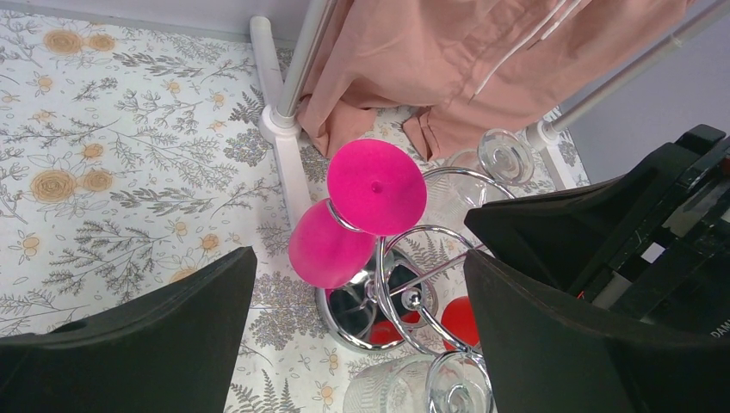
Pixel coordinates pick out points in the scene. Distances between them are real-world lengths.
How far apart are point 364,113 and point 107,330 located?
0.49 metres

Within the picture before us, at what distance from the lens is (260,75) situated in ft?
1.77

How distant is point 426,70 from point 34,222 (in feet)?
1.52

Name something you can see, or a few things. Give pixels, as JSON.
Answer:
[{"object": "pink glass", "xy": [377, 187]}]

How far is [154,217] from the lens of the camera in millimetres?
427

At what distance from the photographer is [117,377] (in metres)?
0.07

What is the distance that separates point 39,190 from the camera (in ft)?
1.30

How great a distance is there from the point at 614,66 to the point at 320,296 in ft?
1.69

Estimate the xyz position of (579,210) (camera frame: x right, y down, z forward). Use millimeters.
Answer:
(96, 0, 167)

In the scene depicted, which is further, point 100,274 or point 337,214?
point 100,274

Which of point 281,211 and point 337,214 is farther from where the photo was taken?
point 281,211

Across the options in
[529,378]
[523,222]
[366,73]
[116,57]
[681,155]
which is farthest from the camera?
[116,57]

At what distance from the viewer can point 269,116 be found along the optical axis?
498mm

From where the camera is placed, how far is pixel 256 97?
21.09 inches

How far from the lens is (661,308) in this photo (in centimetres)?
14.5

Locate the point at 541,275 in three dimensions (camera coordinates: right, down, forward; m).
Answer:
(0.091, 0.034, 0.192)

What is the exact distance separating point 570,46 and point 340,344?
0.47 meters

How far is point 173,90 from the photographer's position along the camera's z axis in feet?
1.62
